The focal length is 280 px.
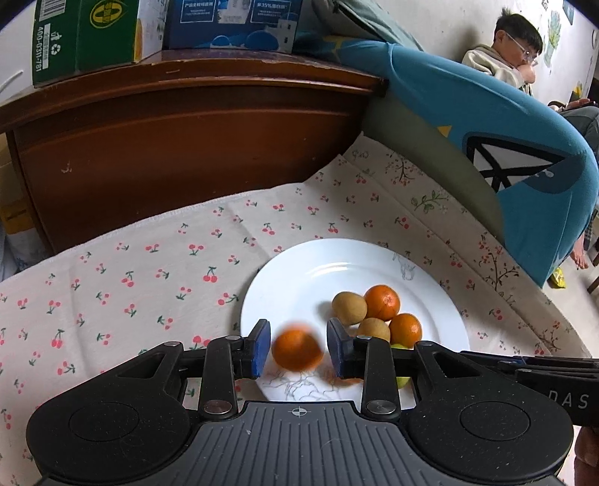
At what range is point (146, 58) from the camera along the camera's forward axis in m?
0.212

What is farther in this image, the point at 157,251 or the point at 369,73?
the point at 369,73

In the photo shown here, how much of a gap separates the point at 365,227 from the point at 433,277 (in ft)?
0.338

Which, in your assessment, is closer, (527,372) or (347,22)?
(527,372)

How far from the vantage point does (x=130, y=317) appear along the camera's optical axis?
0.191 metres

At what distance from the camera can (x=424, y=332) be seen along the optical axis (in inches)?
9.20

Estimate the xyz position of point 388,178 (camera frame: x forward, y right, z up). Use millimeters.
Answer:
(321, 108, 98)

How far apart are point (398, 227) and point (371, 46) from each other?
0.279m

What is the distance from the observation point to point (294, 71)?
0.831 ft

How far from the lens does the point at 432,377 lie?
67 mm

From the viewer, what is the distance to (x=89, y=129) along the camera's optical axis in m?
0.198

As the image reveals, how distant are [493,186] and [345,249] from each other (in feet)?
0.557

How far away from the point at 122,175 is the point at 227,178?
131mm

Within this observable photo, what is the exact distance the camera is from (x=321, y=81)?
275 millimetres

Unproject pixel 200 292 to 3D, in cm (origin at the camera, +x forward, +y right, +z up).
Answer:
(22.4, -8.4, -2.9)

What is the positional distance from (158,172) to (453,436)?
33.4cm

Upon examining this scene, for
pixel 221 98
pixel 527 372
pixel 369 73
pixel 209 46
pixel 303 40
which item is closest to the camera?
pixel 527 372

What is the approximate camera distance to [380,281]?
267mm

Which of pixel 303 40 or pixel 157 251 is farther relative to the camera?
pixel 303 40

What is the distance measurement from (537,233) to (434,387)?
0.243 m

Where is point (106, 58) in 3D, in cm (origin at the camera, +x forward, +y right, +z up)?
(15.4, -17.3, 17.9)

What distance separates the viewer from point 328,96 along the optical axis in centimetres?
30.8

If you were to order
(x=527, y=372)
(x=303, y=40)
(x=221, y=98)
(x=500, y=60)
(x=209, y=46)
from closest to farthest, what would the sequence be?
1. (x=527, y=372)
2. (x=221, y=98)
3. (x=209, y=46)
4. (x=303, y=40)
5. (x=500, y=60)
